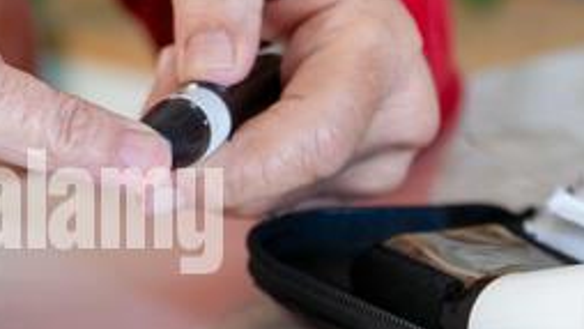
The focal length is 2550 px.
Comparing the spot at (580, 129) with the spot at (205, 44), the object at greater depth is the spot at (580, 129).
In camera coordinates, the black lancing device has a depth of 677 millimeters.
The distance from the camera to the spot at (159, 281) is 716 millimeters.
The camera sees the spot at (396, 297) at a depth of 638 millimeters.
